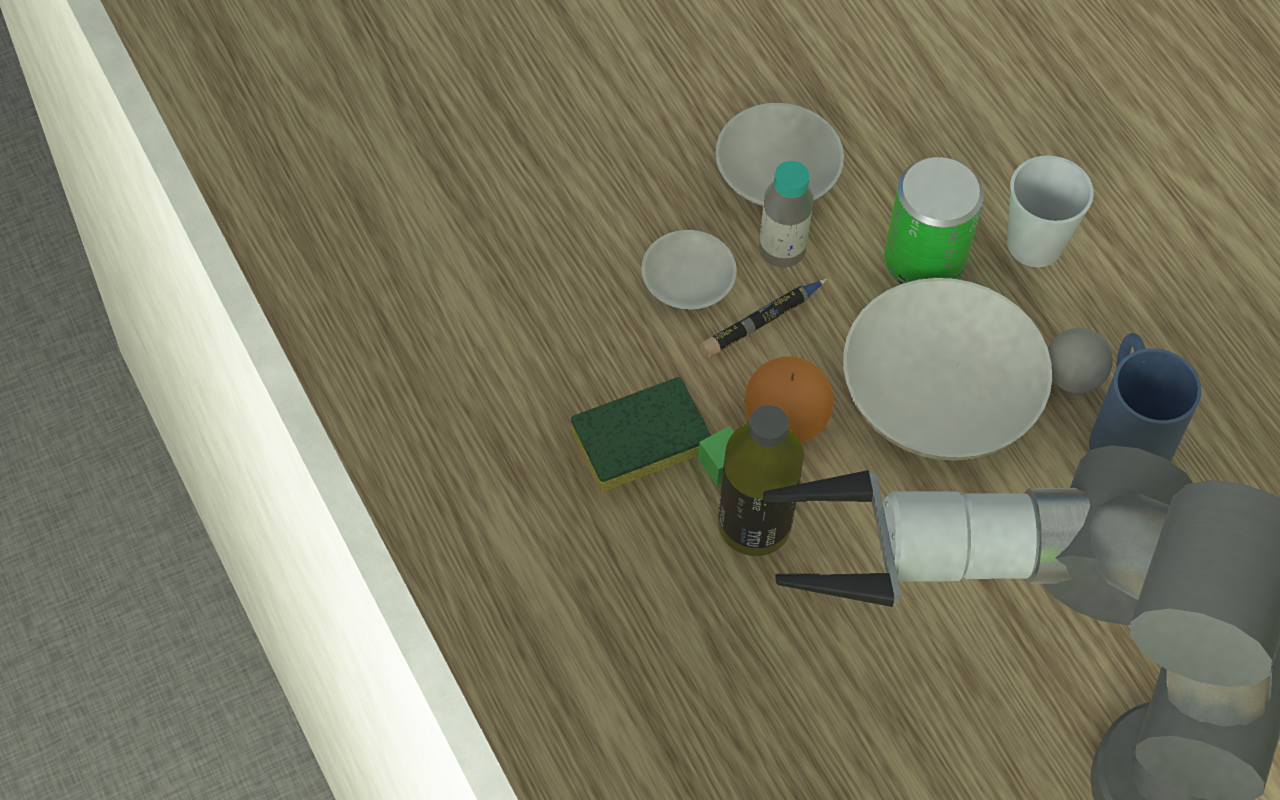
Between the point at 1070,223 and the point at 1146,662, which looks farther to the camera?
the point at 1070,223

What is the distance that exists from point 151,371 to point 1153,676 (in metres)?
1.059

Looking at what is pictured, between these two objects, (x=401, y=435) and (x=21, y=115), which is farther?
(x=21, y=115)

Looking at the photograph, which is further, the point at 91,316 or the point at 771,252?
the point at 91,316

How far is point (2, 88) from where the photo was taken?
2.853 metres

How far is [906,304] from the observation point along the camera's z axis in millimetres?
1948

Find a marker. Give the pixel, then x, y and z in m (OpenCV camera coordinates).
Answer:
(758, 319), at (0.104, -0.071, 1.956)

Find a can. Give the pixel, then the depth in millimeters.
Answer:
(933, 220), 1897 millimeters

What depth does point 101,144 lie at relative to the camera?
171.0 centimetres

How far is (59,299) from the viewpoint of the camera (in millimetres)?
2695

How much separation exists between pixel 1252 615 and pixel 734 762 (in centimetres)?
49.1

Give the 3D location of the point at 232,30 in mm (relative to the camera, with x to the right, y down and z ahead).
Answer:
(-387, -351, 2123)

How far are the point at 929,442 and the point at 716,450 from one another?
0.609 ft

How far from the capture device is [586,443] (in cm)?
187.9

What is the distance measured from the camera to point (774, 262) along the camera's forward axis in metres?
1.996

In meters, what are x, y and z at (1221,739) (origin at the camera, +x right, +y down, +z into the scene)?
(0.406, 0.237, 1.560)

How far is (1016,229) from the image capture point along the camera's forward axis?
6.460 feet

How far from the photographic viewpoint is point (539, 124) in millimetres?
2075

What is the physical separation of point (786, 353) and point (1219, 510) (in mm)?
570
